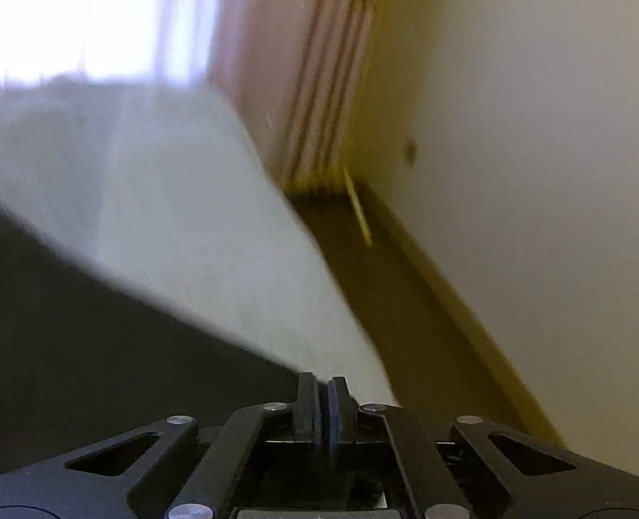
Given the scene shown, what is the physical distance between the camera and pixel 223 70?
134.1 cm

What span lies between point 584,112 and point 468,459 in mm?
1004

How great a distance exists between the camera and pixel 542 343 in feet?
3.144

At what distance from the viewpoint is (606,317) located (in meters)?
0.785

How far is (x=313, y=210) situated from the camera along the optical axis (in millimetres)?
1668

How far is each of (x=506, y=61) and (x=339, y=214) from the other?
865mm

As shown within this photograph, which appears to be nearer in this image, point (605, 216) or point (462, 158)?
point (605, 216)

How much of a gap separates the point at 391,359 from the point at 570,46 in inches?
36.26

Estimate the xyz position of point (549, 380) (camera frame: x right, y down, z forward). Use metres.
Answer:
(0.556, 0.287, 0.926)

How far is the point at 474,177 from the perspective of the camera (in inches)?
46.50

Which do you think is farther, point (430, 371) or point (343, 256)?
point (343, 256)

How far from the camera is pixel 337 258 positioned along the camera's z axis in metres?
1.457

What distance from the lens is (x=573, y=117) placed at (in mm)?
847

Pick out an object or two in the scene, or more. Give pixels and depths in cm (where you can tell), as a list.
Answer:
- pink curtain (308, 55): 135.5 cm
- bed (180, 207)
- cream wall (583, 230): 84.8 cm
- pants (57, 348)

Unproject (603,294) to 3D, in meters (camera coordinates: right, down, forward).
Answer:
(0.608, 0.069, 0.797)

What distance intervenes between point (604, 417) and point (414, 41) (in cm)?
128.5

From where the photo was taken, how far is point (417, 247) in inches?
56.42

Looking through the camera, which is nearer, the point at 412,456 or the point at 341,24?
the point at 412,456
